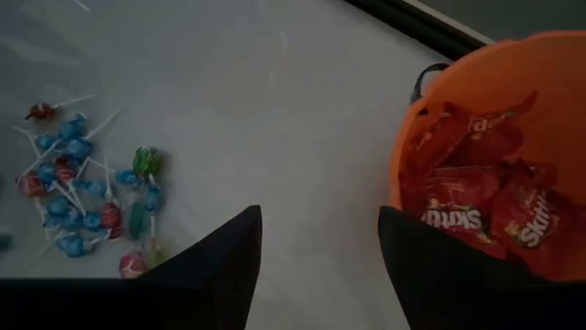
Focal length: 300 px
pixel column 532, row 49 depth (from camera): 17.4 cm
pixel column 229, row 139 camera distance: 33.3 cm
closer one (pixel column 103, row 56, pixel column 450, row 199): pixel column 450, row 199
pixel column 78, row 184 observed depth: 34.5 cm
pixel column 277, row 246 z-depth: 30.4 cm
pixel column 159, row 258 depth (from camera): 31.7 cm
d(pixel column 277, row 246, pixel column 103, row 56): 32.9 cm
